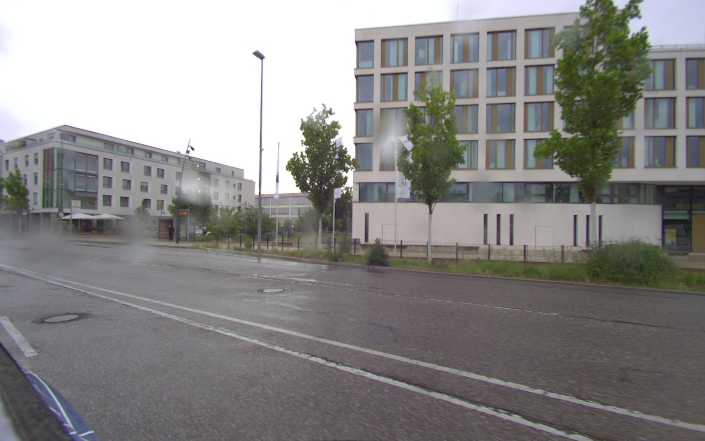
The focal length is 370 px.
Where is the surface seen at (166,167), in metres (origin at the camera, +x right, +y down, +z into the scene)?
(-36.23, -10.04, 73.47)

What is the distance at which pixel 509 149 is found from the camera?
1319 inches

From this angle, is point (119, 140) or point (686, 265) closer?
point (686, 265)

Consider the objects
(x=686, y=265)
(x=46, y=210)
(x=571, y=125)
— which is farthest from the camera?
(x=46, y=210)

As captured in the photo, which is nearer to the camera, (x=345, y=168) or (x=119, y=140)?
(x=345, y=168)

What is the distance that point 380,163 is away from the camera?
116 feet

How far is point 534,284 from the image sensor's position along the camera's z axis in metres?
8.99

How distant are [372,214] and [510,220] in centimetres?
1256

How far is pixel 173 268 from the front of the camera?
13160 mm

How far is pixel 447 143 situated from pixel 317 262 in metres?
6.34

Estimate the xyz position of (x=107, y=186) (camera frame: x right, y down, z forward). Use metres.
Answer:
(-40.50, -5.29, 61.95)

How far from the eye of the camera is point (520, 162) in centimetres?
3307

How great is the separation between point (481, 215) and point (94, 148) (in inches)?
2462

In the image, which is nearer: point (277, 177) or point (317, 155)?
point (317, 155)

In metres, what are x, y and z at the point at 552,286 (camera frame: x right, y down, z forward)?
(5.17, 1.65, 9.21)

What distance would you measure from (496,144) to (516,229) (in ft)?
25.5

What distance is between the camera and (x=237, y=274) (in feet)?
37.4

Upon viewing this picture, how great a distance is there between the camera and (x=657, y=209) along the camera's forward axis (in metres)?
33.2

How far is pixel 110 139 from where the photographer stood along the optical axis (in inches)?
2502

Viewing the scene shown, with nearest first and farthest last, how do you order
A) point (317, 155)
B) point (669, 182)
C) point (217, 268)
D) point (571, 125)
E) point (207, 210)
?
1. point (571, 125)
2. point (217, 268)
3. point (317, 155)
4. point (669, 182)
5. point (207, 210)

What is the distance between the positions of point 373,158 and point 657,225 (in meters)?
26.4

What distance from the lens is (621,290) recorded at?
8033 millimetres

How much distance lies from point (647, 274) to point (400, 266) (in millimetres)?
6297
